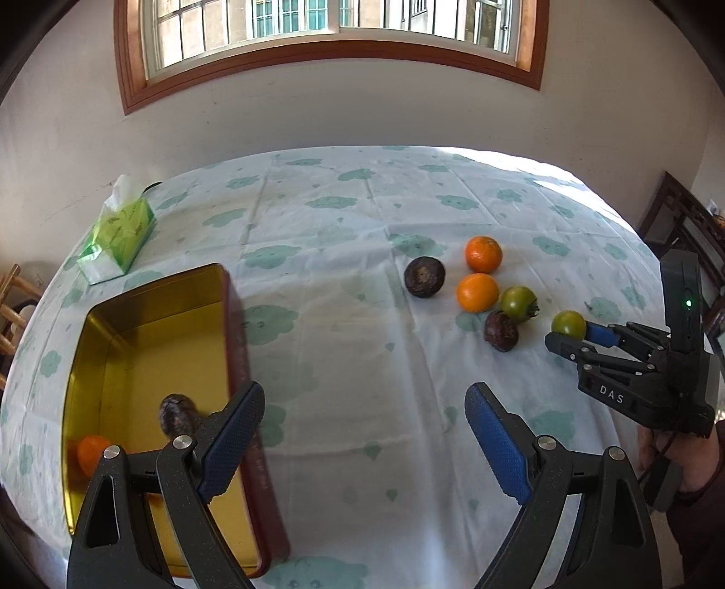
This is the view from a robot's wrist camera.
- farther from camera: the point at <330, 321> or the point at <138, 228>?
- The point at <138, 228>
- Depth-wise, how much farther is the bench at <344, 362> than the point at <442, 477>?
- 5.8 cm
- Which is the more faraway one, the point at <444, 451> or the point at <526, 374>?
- The point at <526, 374>
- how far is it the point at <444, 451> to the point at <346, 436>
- 6.8 cm
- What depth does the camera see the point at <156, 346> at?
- 21.2 cm
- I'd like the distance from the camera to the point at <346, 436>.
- 17.6 cm
